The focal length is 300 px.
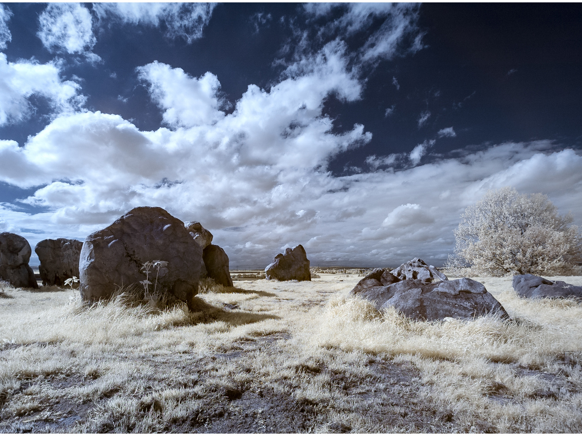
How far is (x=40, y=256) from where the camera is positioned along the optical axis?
17247 millimetres

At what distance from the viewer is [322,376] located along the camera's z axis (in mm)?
3412

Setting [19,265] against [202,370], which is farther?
[19,265]

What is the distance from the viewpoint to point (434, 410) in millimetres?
2741

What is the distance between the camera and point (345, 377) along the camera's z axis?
349cm

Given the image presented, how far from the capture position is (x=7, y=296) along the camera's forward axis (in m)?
11.8

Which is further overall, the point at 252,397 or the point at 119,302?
the point at 119,302

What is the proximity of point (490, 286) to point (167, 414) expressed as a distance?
12728 millimetres

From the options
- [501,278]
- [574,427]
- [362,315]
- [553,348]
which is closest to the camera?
[574,427]

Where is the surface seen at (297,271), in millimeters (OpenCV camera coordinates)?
(439, 4356, 24176)

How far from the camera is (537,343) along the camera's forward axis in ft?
14.7

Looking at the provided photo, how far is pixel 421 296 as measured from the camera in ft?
19.5

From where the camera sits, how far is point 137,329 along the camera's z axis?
5462 mm

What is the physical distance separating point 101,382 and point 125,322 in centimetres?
288

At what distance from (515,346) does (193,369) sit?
442 centimetres

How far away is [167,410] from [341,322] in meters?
4.18

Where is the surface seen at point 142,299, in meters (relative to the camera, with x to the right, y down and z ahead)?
(-3.55, 1.95, 6.95)

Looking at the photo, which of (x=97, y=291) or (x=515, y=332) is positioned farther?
(x=97, y=291)

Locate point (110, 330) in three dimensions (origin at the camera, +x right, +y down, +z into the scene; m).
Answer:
(-3.19, 2.00, 5.13)

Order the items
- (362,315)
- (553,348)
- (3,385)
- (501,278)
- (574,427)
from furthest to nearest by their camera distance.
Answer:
(501,278) → (362,315) → (553,348) → (3,385) → (574,427)

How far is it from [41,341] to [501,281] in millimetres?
15600

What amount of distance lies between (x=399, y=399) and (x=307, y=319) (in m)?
4.38

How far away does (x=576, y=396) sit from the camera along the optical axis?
2915 mm
